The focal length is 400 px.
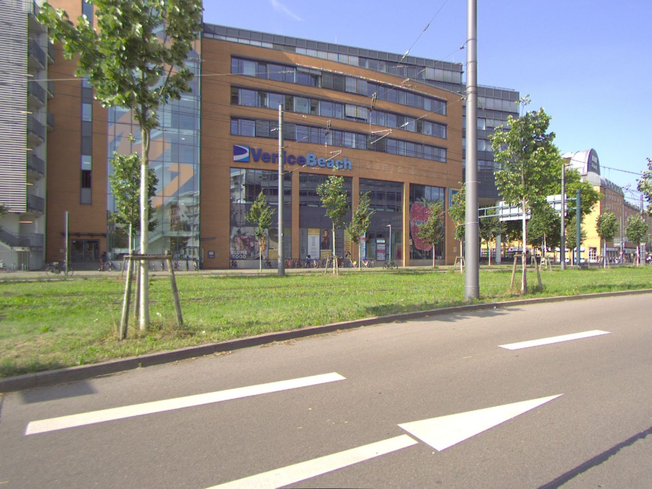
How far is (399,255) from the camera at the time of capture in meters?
51.6

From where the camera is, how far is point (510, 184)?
44.2 ft

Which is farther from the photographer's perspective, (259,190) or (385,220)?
(385,220)

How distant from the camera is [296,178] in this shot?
4524cm

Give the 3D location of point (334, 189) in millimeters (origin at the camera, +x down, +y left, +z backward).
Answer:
(-3249, -520, -24545)

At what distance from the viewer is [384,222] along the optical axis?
166 feet

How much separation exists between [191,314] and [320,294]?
15.6 ft

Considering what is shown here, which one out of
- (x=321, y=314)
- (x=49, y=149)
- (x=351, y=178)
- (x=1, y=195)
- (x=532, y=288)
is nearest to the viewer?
(x=321, y=314)

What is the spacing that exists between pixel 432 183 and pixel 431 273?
3228cm

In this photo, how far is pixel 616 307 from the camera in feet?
32.2

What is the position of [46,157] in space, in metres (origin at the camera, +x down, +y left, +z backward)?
(-7.90, 26.34, -38.00)

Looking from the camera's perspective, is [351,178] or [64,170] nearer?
[64,170]

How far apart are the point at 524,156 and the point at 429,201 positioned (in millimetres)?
42360

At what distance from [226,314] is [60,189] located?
1542 inches

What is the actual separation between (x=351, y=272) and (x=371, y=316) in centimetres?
1613

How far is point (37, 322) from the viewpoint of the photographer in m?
7.15

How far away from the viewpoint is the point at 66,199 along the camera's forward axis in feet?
126

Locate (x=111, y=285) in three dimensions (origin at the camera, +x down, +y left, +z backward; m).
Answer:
(1.54, 8.35, -15.61)

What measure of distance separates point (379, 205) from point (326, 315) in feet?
144

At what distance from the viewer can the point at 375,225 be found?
49.8m

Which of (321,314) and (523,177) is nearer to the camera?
(321,314)

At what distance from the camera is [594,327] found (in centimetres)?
742

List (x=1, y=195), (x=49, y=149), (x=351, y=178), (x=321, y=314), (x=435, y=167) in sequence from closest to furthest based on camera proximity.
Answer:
(x=321, y=314) < (x=1, y=195) < (x=49, y=149) < (x=351, y=178) < (x=435, y=167)
